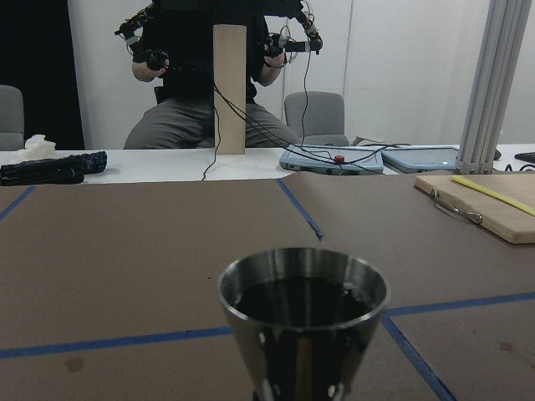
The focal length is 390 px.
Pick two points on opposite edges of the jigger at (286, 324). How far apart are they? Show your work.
Physical size: about 3.7 cm
Endpoints: (229, 324), (375, 324)
Size in the image = 375 - 229 = 146 px
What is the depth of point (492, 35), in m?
0.670
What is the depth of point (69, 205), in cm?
55.6
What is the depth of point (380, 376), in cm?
27.5
